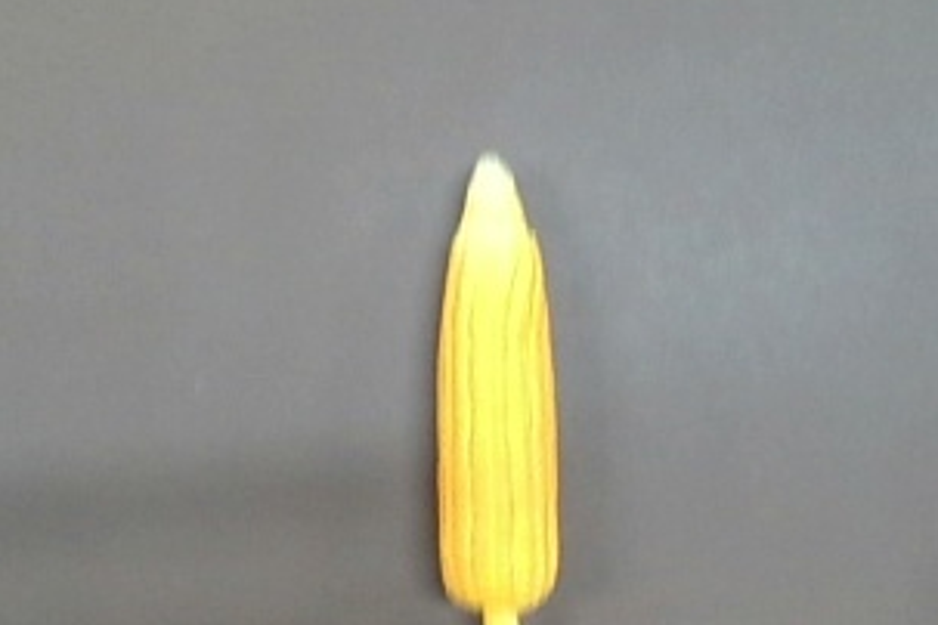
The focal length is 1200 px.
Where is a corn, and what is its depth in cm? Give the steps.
Pixel: (493, 351)
Edges: (439, 420), (557, 417)
Apparent size = √((557 − 439)² + (420 − 417)²) = 118 px
Actual size ≈ 4.6 cm
Depth = focal length × actual size / apparent size = 1200 × 4.6 / 118 = 46.8 cm
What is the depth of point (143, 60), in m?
0.491
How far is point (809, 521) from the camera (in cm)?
50.7
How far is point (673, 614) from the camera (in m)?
0.513
